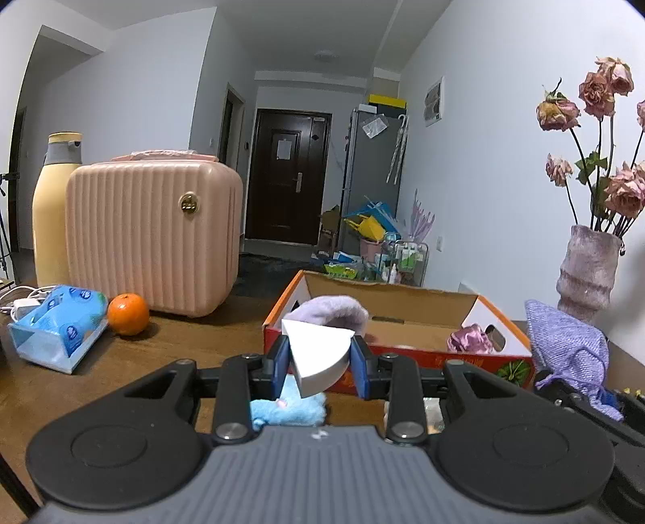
Q: How far into the scene is the spot at (x=191, y=98), counting from the camera?
A: approximately 7 ft
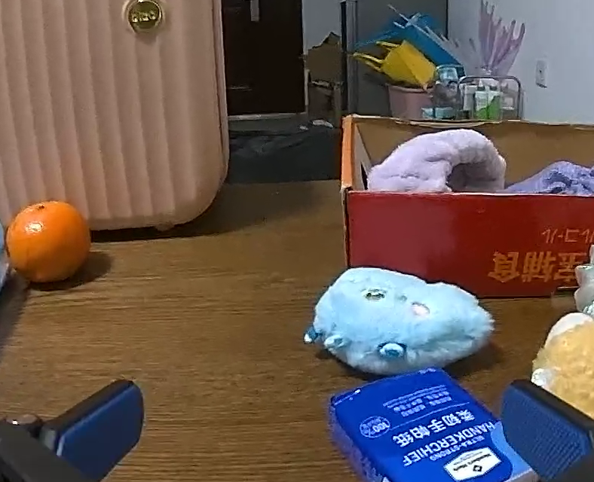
Q: How far into the scene is the spot at (x=366, y=242), counting from the camera?
A: approximately 1 ft
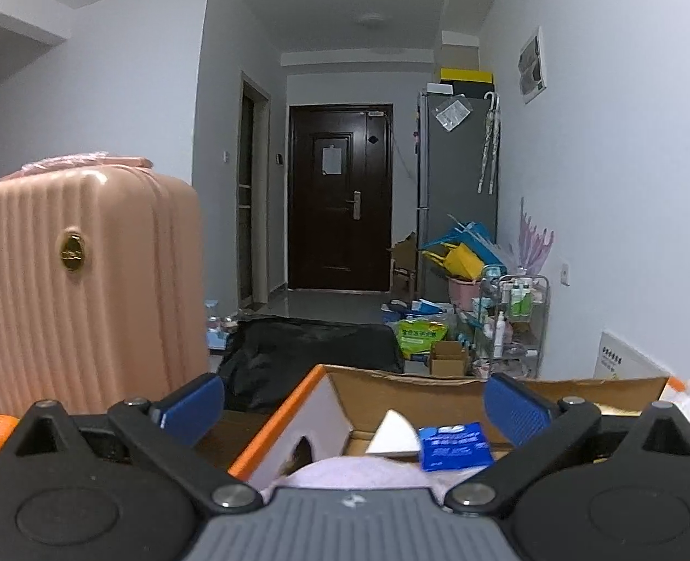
Q: How far into the scene is the spot at (x=420, y=115), counting from the camera?
A: approximately 9 ft
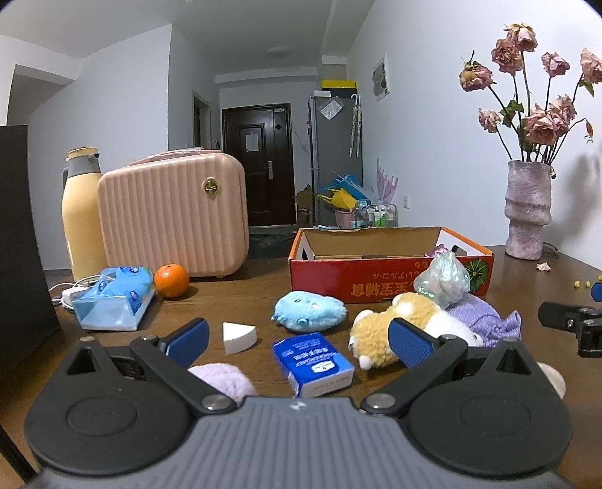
Q: How far into the scene is the spot at (x=364, y=56), counting from the camera?
A: approximately 8 ft
